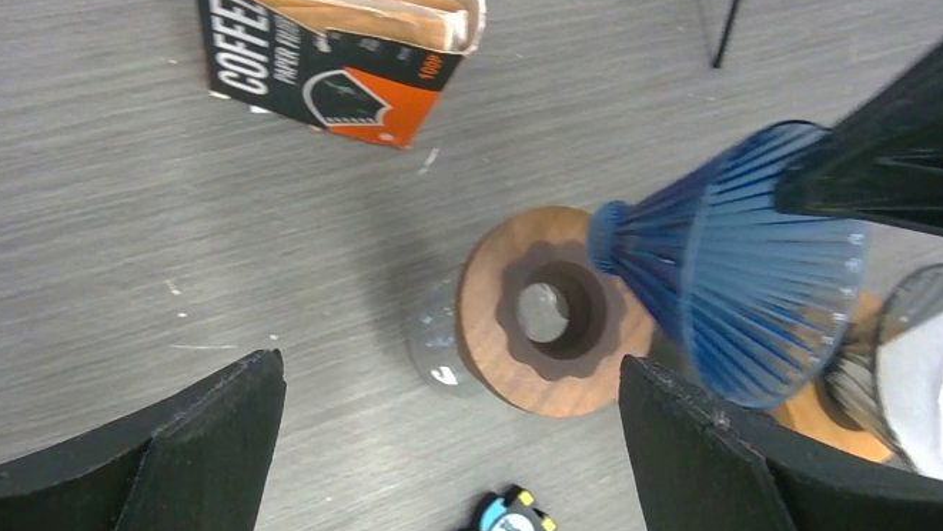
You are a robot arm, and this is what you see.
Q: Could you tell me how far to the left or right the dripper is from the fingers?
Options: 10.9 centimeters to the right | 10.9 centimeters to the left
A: 10.9 centimeters to the right
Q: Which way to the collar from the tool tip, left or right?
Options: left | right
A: right
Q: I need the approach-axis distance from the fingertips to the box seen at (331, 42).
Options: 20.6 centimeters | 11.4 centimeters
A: 20.6 centimeters
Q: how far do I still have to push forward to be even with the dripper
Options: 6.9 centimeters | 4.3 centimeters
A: 6.9 centimeters
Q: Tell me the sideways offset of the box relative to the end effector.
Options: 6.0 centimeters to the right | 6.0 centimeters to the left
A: 6.0 centimeters to the left
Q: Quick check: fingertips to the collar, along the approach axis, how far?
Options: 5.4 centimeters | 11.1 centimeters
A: 11.1 centimeters
